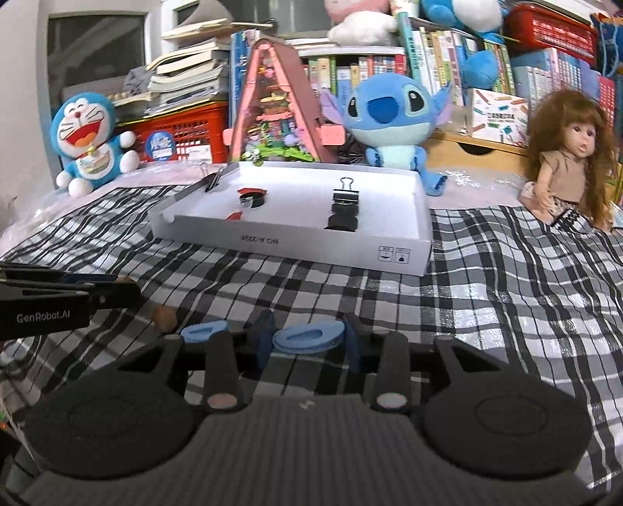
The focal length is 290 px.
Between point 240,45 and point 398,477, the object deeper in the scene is point 240,45.
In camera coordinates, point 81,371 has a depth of 14.8 cm.
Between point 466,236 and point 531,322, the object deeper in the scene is point 466,236.
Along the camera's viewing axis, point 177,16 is 65.2 cm out.
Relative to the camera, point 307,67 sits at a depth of 49.9 cm.
